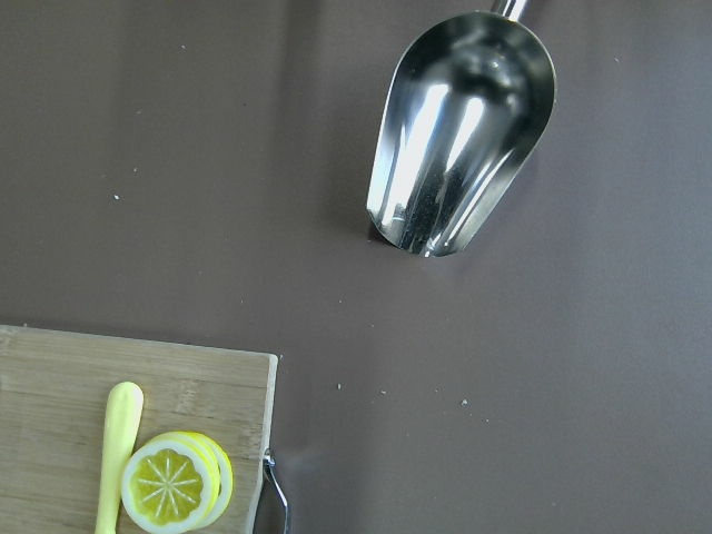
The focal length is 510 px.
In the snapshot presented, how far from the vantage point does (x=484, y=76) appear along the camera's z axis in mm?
321

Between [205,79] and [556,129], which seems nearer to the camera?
[556,129]

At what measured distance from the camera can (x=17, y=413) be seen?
0.339 m

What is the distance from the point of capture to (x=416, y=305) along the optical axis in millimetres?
338

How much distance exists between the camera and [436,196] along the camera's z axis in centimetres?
32.5

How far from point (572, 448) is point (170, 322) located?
27.4cm

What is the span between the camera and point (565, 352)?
12.81 inches

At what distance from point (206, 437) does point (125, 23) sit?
0.303 meters

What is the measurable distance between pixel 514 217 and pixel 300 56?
0.611 feet

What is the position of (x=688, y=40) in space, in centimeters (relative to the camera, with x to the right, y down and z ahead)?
(21.7, -14.8, 33.6)

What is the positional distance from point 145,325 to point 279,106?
0.586 ft

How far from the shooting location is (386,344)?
0.337 m

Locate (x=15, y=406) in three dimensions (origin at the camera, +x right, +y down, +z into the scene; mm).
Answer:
(-227, 94, 340)

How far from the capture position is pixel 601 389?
1.053 ft

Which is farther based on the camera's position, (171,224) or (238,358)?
(171,224)

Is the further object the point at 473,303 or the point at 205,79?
the point at 205,79

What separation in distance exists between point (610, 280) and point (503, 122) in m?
0.121

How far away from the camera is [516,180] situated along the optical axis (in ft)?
1.112

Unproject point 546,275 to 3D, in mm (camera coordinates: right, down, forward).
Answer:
(122, 6, 331)

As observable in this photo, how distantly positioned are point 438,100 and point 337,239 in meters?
0.110

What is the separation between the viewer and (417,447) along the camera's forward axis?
0.329 meters
